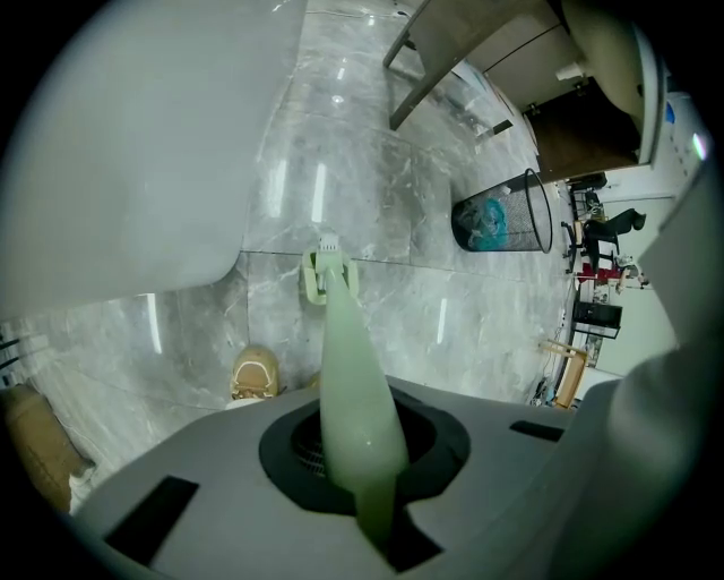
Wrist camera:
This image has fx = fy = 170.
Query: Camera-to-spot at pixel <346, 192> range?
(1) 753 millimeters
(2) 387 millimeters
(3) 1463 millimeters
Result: 2
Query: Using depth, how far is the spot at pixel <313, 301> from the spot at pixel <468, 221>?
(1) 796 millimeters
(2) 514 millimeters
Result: 2
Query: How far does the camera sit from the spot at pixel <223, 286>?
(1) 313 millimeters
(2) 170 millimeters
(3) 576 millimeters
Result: 1
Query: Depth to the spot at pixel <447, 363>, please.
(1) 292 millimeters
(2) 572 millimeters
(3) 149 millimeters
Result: 2
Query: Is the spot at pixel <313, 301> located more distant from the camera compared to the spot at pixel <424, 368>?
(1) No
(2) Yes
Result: 1
